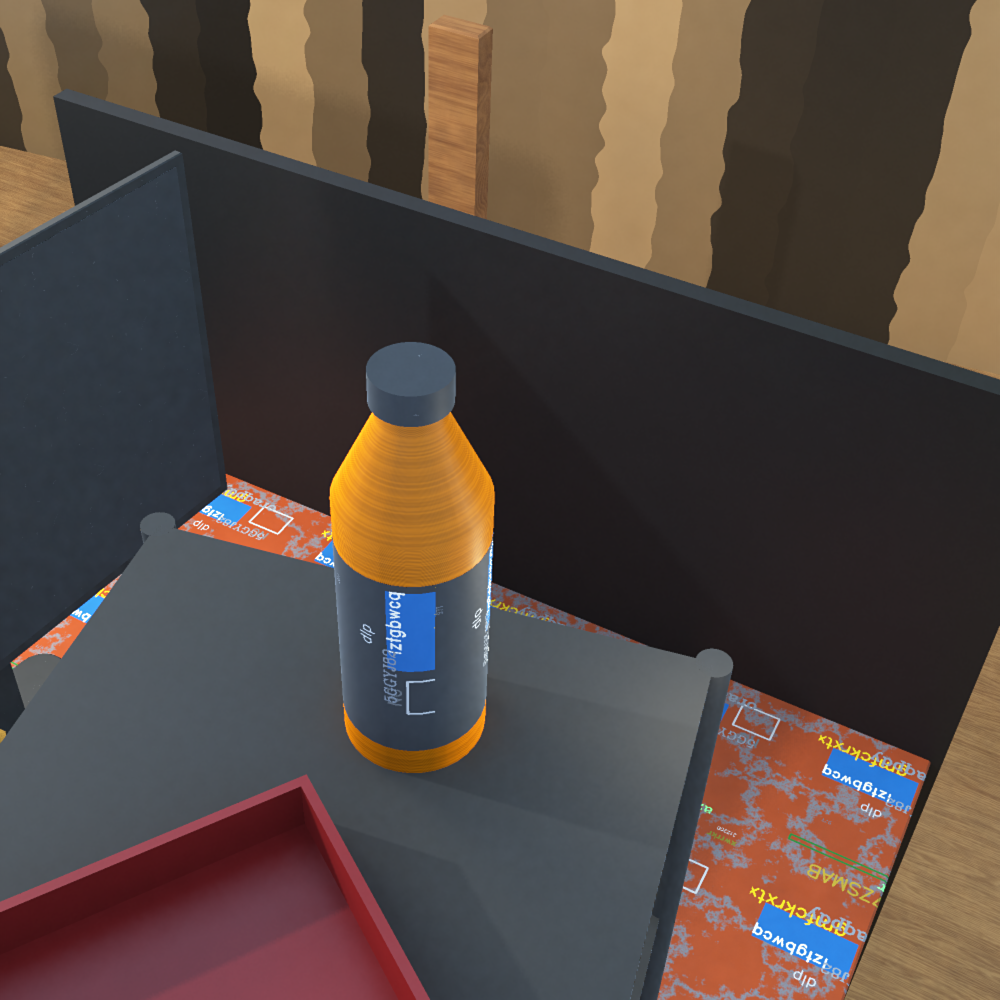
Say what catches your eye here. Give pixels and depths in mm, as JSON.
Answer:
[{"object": "bottle", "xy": [412, 568], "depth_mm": 484}]

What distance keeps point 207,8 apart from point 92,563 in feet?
8.02

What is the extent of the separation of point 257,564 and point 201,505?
75.1cm

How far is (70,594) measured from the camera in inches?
49.57

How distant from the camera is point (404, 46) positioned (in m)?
3.22

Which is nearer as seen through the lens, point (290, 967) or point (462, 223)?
point (290, 967)

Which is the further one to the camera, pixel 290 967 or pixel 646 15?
pixel 646 15

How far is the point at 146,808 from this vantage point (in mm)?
548

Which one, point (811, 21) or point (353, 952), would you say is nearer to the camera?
point (353, 952)

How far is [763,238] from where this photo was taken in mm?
3219

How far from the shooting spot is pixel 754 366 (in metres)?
1.16

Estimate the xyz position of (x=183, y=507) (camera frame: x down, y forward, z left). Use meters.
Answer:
(0.007, 1.352, 0.310)

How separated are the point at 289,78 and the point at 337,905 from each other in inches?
123.66

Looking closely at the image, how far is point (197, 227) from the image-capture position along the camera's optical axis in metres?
1.38

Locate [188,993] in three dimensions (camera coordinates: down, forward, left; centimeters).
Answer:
(17.5, 48.9, 11.0)

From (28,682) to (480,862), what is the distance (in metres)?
0.94

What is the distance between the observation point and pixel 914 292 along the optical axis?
10.413 ft

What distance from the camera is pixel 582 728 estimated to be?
1.919 ft
